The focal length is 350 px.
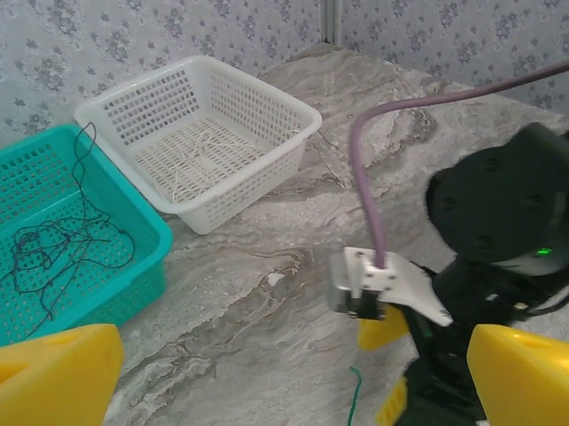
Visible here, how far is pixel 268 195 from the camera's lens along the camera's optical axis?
548mm

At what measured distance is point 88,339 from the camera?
81 mm

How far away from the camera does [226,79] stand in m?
0.63

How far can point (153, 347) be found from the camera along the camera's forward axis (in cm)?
40.0

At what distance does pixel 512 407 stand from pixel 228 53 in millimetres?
801

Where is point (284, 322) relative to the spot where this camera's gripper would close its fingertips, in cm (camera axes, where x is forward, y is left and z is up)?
(31.5, 0.7, -9.3)

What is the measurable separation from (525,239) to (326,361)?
27.6 centimetres

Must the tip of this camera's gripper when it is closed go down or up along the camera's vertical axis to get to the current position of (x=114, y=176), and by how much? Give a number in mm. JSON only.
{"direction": "up", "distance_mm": 83}

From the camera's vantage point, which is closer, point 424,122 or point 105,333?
point 105,333

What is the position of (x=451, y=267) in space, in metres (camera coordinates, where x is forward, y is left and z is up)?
(0.246, -0.115, -0.038)

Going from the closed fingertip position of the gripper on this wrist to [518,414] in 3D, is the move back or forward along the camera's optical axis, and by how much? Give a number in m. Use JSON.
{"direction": "back", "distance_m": 0.018}

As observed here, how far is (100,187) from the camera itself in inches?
20.52

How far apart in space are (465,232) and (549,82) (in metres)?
0.70

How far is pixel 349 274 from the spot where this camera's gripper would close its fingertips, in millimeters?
144

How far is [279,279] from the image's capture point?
0.45m

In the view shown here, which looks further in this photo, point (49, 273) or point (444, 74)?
point (444, 74)

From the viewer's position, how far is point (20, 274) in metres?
0.48

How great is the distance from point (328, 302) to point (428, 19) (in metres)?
0.76

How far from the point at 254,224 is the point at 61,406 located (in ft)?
1.44

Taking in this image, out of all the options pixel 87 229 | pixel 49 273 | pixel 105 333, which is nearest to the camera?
pixel 105 333

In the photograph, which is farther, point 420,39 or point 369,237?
point 420,39

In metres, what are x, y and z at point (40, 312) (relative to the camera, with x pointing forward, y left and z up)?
(0.437, 0.315, -0.126)

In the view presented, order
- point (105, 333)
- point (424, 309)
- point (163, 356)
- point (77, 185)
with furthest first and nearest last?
point (77, 185), point (163, 356), point (424, 309), point (105, 333)

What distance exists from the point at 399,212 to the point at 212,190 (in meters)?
0.27

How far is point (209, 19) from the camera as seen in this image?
2.237 ft

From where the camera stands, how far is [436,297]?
24.2 centimetres

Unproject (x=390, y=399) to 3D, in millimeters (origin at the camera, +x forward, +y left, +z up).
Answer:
(248, -73, -134)
